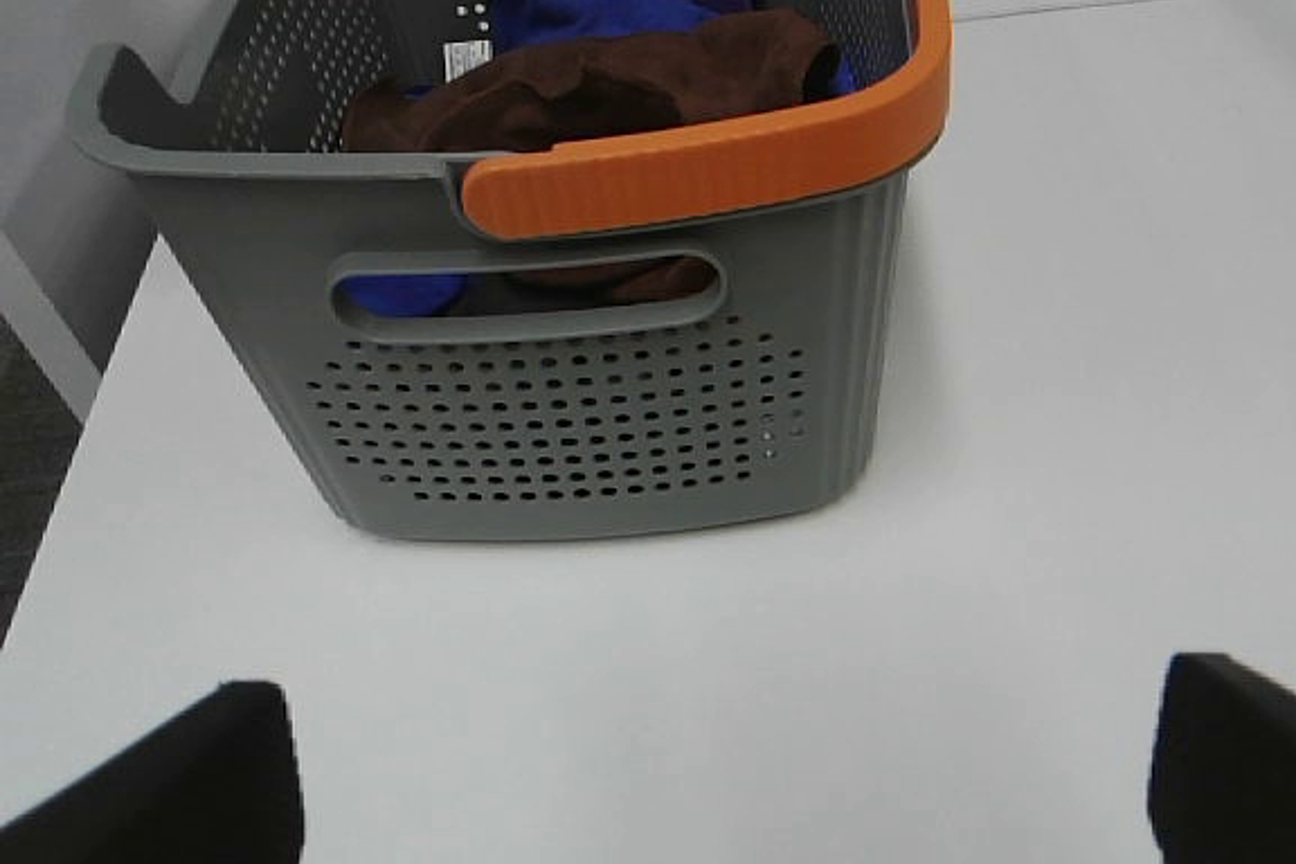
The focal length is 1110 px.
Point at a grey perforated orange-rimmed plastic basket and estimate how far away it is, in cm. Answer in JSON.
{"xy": [707, 408], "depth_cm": 39.3}
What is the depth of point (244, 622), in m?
0.438
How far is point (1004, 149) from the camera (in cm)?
61.2
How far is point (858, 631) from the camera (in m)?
0.417
